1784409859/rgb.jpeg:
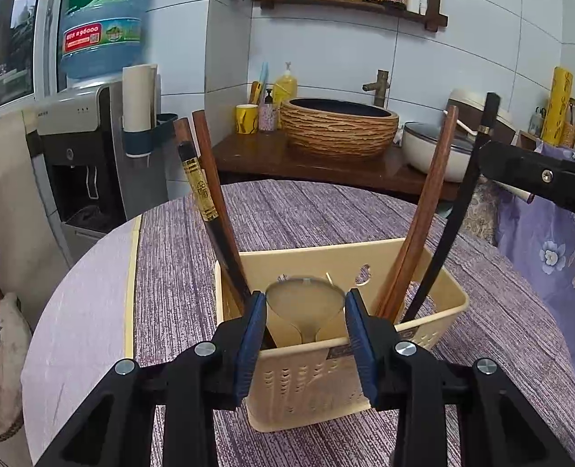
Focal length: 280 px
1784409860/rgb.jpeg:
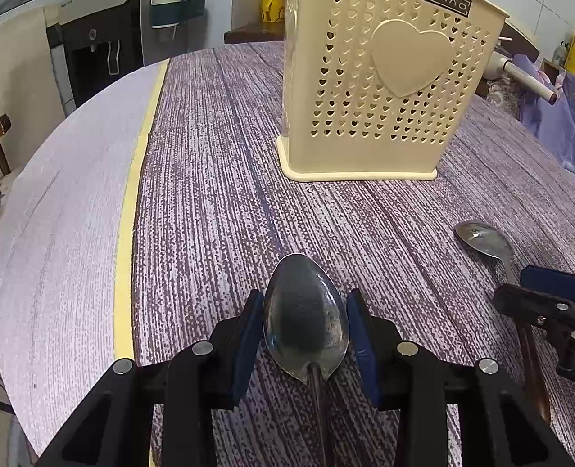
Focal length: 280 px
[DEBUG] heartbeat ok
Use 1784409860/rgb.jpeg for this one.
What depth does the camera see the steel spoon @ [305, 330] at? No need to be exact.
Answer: 10 cm
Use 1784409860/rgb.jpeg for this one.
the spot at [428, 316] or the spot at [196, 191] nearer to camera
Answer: the spot at [428, 316]
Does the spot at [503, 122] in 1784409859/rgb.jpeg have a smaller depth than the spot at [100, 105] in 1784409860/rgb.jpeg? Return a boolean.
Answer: false
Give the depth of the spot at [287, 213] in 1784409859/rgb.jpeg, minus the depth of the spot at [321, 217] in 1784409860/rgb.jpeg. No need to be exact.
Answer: 34 cm
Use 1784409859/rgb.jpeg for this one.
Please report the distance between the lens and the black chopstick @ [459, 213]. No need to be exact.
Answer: 12 cm
